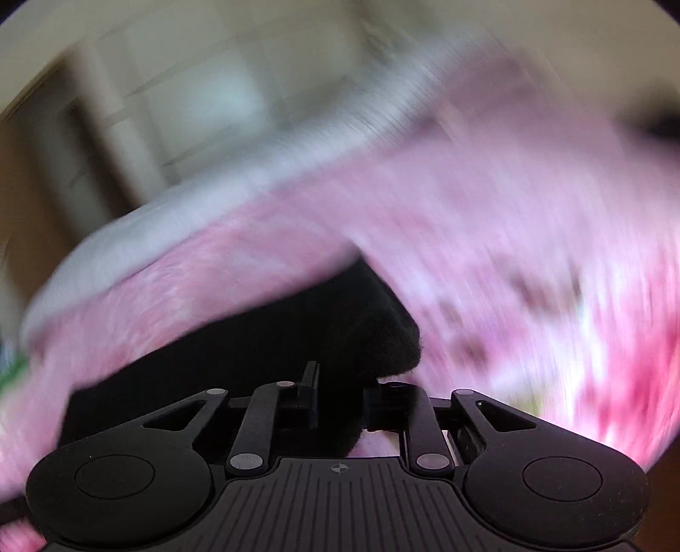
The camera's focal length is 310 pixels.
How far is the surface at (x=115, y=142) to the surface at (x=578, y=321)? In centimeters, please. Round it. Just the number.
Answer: 254
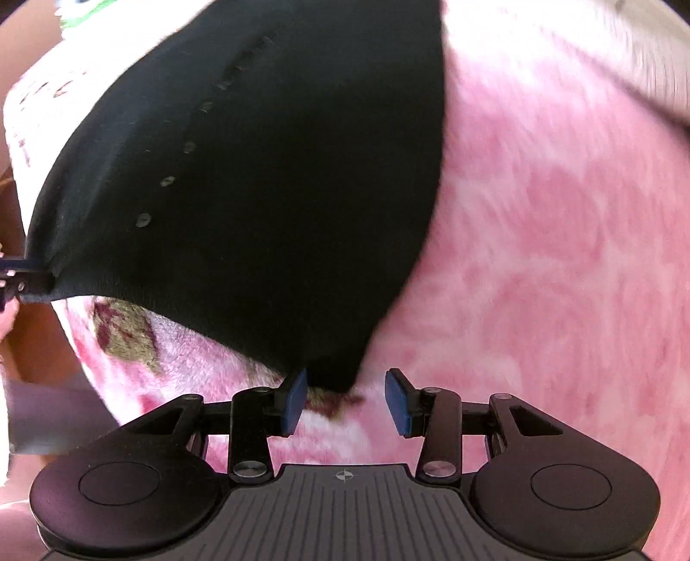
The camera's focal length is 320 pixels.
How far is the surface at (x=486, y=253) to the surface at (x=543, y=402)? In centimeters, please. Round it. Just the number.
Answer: 11
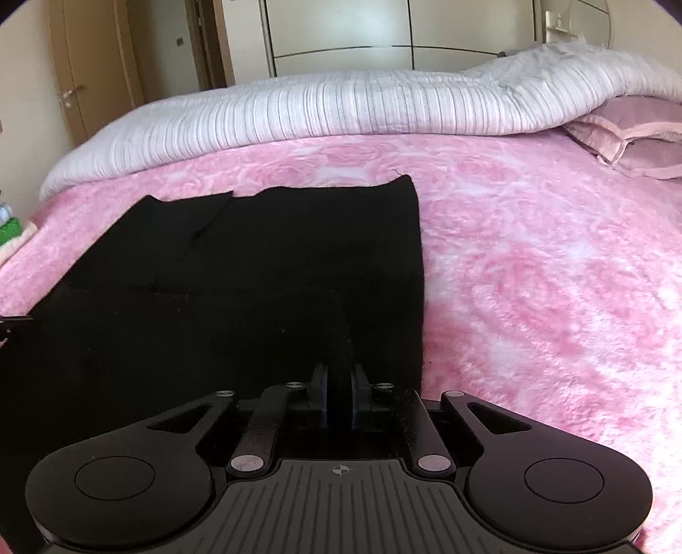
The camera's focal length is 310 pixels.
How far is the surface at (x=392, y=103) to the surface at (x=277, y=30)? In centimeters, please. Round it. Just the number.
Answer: 168
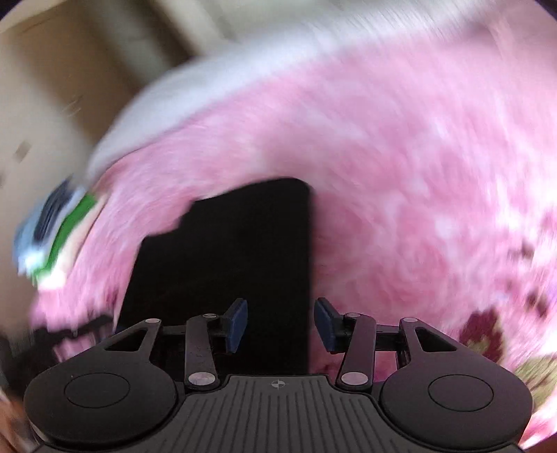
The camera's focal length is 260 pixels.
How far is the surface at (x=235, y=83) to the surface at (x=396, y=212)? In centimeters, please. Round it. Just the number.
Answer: 62
